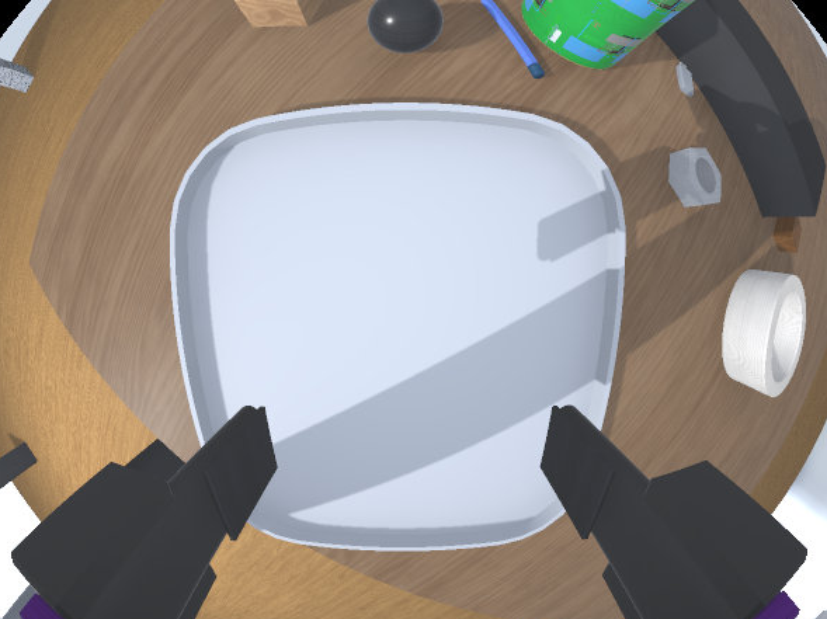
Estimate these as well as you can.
The alignment correction needed for the roll of tape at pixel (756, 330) in the gripper's own frame is 25.5 cm right and 2.2 cm up.
The alignment correction needed for the ball in the gripper's own frame is 0.2 cm left and 16.9 cm up.
The alignment correction needed for the pencil in the gripper's own frame is 6.2 cm right and 19.0 cm up.
The alignment correction needed for the tray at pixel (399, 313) in the gripper's own frame is 0.5 cm left and 2.3 cm up.
The alignment correction needed for the spot at pixel (586, 233) in the gripper's own frame is 9.8 cm right and 6.9 cm up.
The alignment correction needed for the nut in the gripper's own frame is 17.4 cm right and 11.5 cm up.
